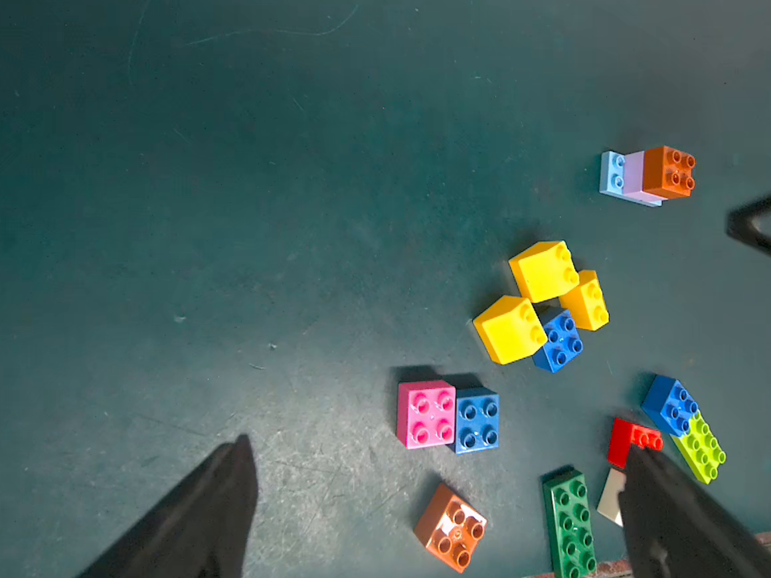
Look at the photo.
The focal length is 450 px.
Prompt: How far is the orange brick at [453, 525] from the tool's pointing line, up or down, in the wrist camera image in mm? Format: JSON Count up as positive.
Response: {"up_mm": -187}

Prompt: Where is the orange brick at [453, 525] left-right relative to the gripper fingers, and how far in mm? Format: JSON Use signs: + is right.
Response: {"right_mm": 8}

Prompt: How far in front of the end effector tip, along its axis, is the orange brick at [453, 525] in mm? Format: JSON
Response: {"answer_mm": 103}

